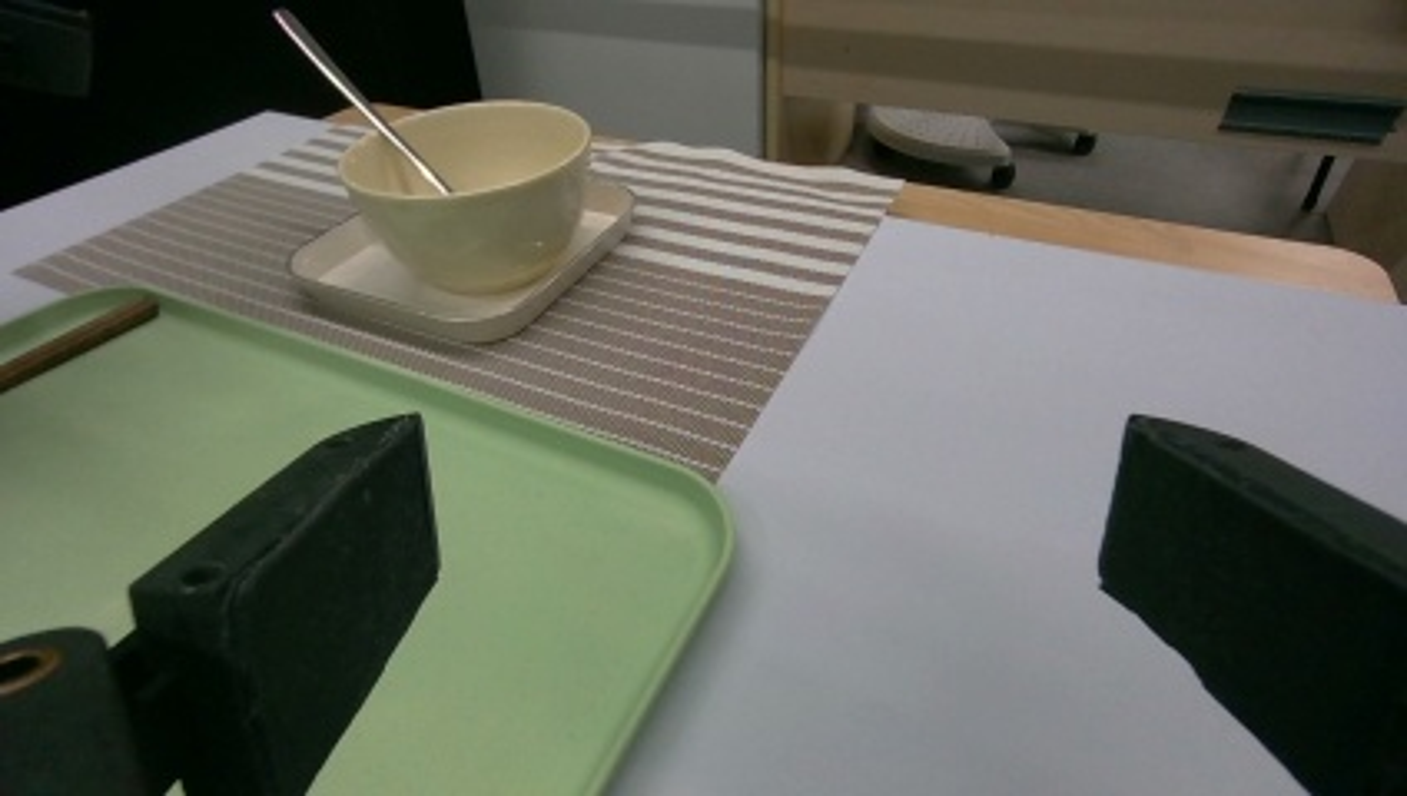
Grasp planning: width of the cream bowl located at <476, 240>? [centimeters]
10.3 cm
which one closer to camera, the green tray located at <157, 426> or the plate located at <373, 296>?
The green tray
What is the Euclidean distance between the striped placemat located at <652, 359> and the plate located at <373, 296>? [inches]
5.6 in
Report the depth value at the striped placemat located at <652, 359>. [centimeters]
32.5 cm
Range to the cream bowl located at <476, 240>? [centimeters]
32.8 cm
